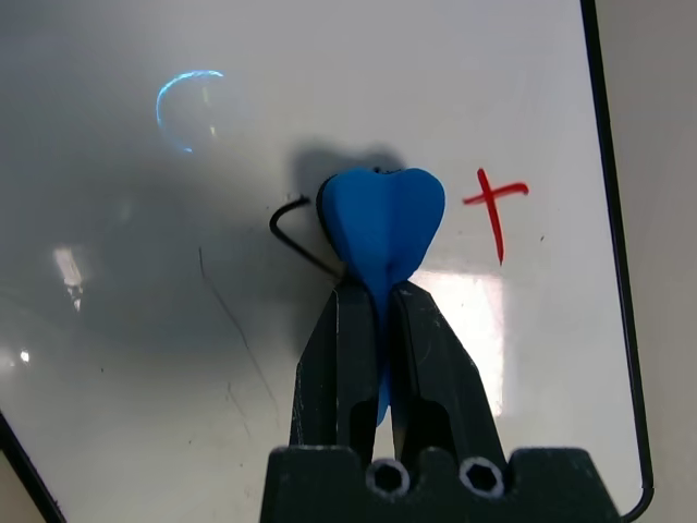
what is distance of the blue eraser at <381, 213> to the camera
It's 119 millimetres away.

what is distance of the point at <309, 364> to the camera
It's 90 millimetres away.

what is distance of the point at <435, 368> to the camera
It's 84 millimetres away.

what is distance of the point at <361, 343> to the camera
It's 91 millimetres away.

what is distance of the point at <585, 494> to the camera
It's 60 millimetres away.

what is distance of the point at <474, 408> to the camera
It's 78 millimetres away.

